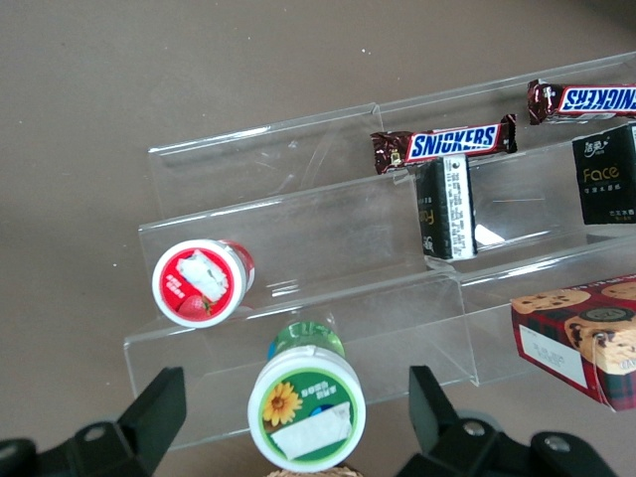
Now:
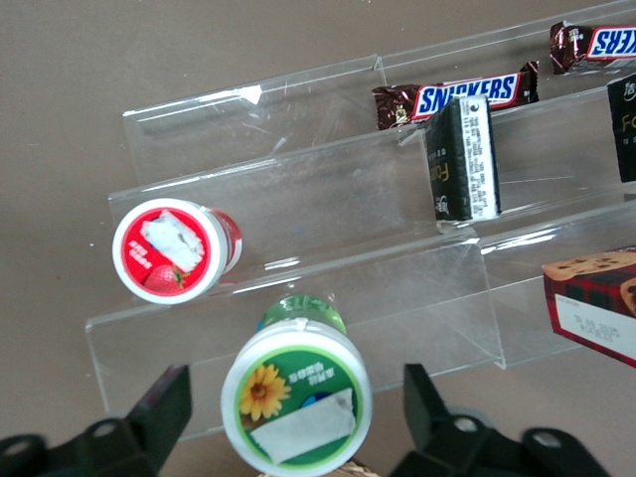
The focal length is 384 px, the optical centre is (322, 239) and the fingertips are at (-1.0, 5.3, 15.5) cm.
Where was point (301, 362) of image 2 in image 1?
[311, 380]
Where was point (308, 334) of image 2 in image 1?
[316, 359]
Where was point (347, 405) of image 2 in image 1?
[345, 415]
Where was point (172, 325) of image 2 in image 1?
[198, 344]
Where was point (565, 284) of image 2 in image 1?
[527, 317]
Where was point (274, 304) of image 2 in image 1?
[284, 328]
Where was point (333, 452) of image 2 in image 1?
[334, 451]
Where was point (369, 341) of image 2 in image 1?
[363, 361]
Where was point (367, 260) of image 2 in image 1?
[363, 293]
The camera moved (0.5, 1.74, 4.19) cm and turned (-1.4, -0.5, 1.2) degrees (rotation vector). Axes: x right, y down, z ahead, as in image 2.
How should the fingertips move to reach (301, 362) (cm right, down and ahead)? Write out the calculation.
In image 1: (311, 380)
Lens distortion: small
Without the rotation = (311, 380) rotated by (1.4, 0.5, -1.2) degrees = (317, 370)
Disparity in x = 317 - 301 = 16 px
Pixels from centre = 317 - 322 = -5 px
Depth = (focal length * move right - pixels from centre * move ahead) / disparity = (384 * 0.5 - (-5) * 4.19) / 16 = (192 - (-20.95)) / 16 = 212.95 / 16 = 13.3 cm
Right of the camera = (x - centre x) * depth / focal length = (301 - 322) * 13.3 / 384 = -0.7 cm
Down from the camera = (y - centre y) * depth / focal length = (362 - 239) * 13.3 / 384 = 4.3 cm
Offset = (right, down, depth) - fingertips = (-0.7, 4.3, 13.3) - (-1.0, 5.3, 15.5) = (0.3, -1.0, -2.2) cm
If I closed now, would that point be between the fingertips? maybe
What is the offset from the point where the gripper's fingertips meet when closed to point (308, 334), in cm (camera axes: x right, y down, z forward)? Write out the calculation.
In image 1: (316, 359)
Lens distortion: small
Without the rotation = (316, 359) rotated by (1.4, 0.5, -1.2) degrees = (322, 349)
Disparity in y = 349 - 334 = 15 px
Pixels from centre = 349 - 239 = 110 px
Depth = (focal length * move down - pixels from centre * move ahead) / disparity = (384 * 1.74 - 110 * 4.19) / 15 = (668.16 - 460.9) / 15 = 207.26 / 15 = 13.8 cm
Right of the camera = (x - centre x) * depth / focal length = (308 - 322) * 13.8 / 384 = -0.5 cm
Down from the camera = (y - centre y) * depth / focal length = (334 - 239) * 13.8 / 384 = 3.4 cm
Offset = (right, down, depth) - fingertips = (-0.5, 3.4, 13.8) - (-1.0, 5.3, 15.5) = (0.5, -1.9, -1.7) cm
If I closed now, would that point be between the fingertips? no
